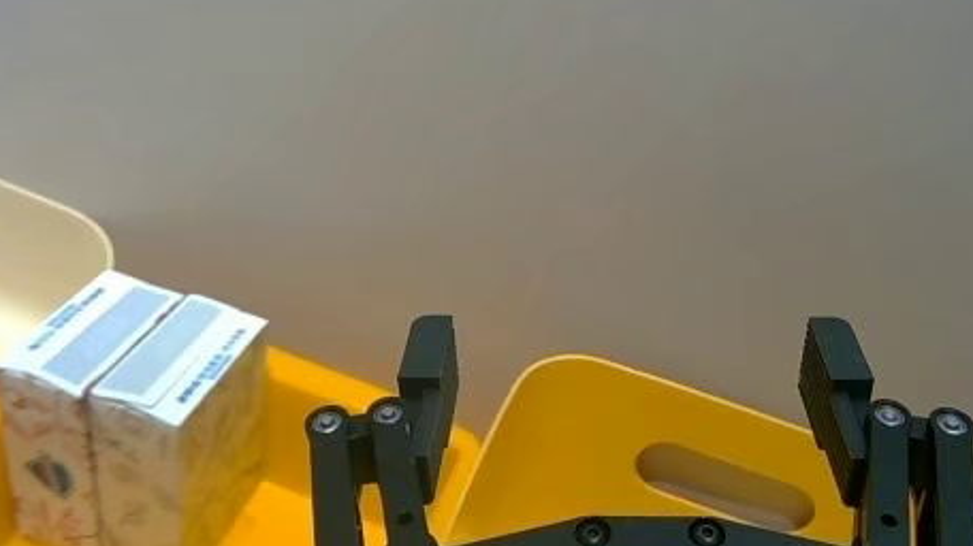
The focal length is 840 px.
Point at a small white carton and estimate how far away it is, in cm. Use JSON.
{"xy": [43, 378], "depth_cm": 28.9}
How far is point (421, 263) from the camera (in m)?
0.36
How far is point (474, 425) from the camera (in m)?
0.40
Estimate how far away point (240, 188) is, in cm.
37.0
